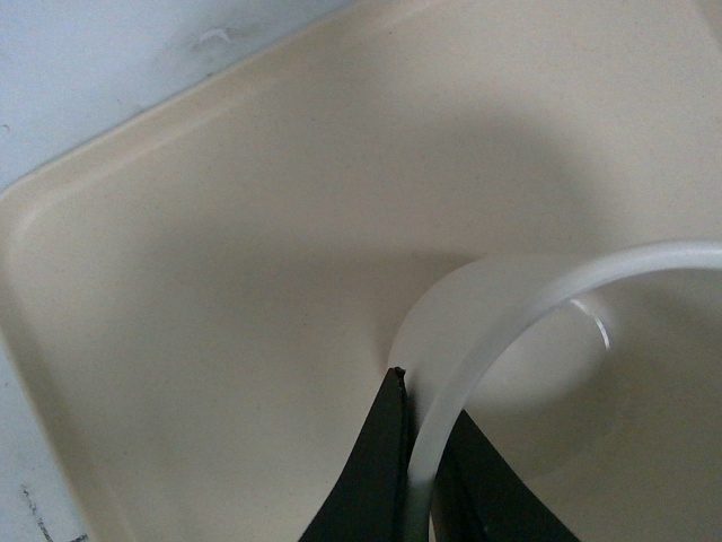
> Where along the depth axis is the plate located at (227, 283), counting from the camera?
16.7 centimetres
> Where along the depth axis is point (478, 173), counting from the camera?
16.6 centimetres
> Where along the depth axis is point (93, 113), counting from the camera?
17.2 centimetres
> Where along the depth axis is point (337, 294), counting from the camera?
16.5 centimetres
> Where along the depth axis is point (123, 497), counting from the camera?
16.3 centimetres
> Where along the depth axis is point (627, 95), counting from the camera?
16.5 centimetres
